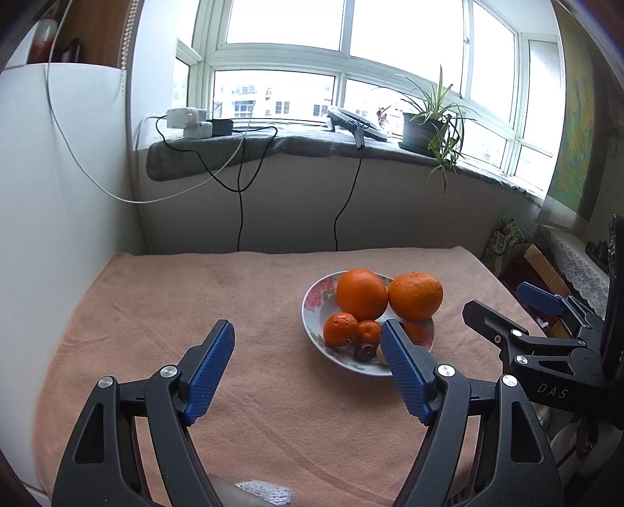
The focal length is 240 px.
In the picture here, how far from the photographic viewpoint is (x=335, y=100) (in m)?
1.07

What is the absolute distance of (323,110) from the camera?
112.3cm

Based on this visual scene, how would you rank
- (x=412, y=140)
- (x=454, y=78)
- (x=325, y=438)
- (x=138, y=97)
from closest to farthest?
(x=325, y=438) < (x=138, y=97) < (x=412, y=140) < (x=454, y=78)

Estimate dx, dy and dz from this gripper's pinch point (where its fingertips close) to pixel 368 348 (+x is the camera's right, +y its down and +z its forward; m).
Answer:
(0.067, 0.063, 0.114)

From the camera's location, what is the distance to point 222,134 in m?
0.48

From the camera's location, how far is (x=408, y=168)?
21.27 inches

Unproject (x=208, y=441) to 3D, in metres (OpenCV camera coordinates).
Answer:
(-0.094, 0.172, 0.163)

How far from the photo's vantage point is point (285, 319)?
1.022ft

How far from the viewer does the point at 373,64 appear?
3.074ft

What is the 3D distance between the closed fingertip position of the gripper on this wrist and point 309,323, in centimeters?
15.0

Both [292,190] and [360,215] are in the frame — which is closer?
[292,190]

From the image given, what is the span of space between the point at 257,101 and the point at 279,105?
0.12 m

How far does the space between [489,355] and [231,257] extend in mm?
456

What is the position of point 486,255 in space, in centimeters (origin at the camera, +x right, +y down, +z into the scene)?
(72.8, -1.7, 78.1)

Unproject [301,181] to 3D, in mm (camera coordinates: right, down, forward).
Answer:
(-13, -171, 508)

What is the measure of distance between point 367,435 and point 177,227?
21.84 inches

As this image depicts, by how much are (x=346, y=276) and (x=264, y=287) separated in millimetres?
128

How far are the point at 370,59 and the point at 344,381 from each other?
1.46 metres

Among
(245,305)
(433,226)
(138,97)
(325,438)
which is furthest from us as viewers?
(433,226)

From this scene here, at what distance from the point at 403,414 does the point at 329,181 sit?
470 mm

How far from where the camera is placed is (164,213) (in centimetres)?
48.9

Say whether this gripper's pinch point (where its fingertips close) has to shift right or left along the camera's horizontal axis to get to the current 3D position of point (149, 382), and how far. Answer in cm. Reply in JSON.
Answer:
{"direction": "left", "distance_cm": 5.4}

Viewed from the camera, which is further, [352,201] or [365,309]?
[352,201]

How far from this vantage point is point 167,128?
1.534 feet

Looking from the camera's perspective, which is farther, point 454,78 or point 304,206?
point 454,78

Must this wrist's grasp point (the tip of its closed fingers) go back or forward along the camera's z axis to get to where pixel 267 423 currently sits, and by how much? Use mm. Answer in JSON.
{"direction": "forward", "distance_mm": 60}

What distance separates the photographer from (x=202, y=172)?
457 millimetres
